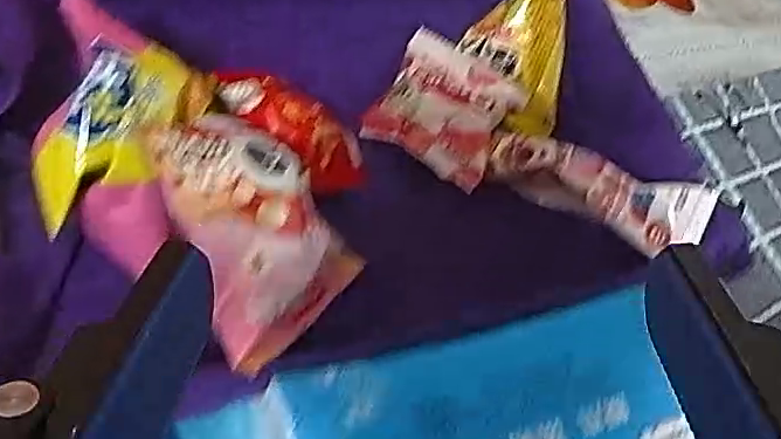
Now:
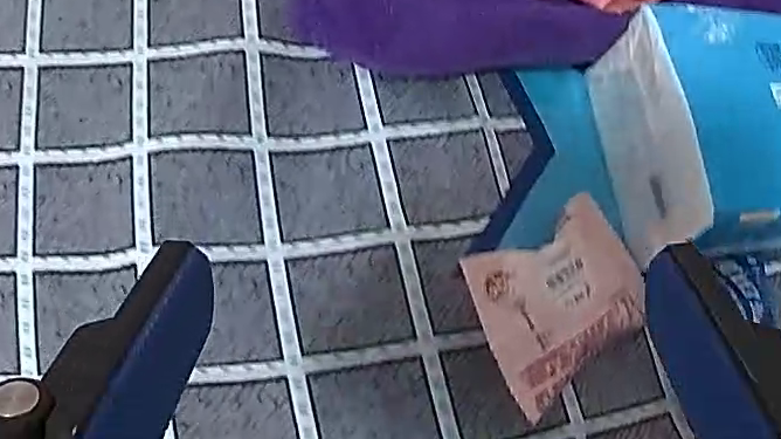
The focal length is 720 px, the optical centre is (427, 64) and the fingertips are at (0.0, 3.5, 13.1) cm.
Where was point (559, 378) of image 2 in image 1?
out of view
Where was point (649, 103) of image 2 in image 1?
out of view
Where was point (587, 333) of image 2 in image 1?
out of view
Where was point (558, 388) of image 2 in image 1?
out of view
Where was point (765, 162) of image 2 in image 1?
out of view
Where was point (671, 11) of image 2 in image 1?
[305, 386]
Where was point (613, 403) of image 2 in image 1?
out of view
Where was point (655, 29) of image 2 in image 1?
[285, 417]
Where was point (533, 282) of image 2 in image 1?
out of view
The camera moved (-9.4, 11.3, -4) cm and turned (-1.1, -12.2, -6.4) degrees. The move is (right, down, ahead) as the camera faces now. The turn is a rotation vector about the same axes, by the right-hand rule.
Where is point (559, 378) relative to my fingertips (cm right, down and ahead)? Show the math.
In image 1: out of view, so can't triangulate
Estimated depth ≈ 20.1 cm
Right of the camera ≈ 4.0 cm
Down from the camera ≈ 9.5 cm
From the fingertips = (right, down, depth) − fingertips = (4.0, 9.5, 20.1) − (0.0, 3.5, 13.1) = (4.0, 6.0, 7.0) cm
Between the fingers? no
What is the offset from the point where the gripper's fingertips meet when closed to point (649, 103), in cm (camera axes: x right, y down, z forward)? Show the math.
In image 1: out of view, so can't triangulate
Estimated depth ≈ 24.9 cm
Right of the camera ≈ 7.9 cm
Down from the camera ≈ 1.4 cm
From the fingertips = (right, down, depth) − fingertips = (7.9, 1.4, 24.9) − (0.0, 3.5, 13.1) = (7.9, -2.1, 11.8) cm
Between the fingers? no
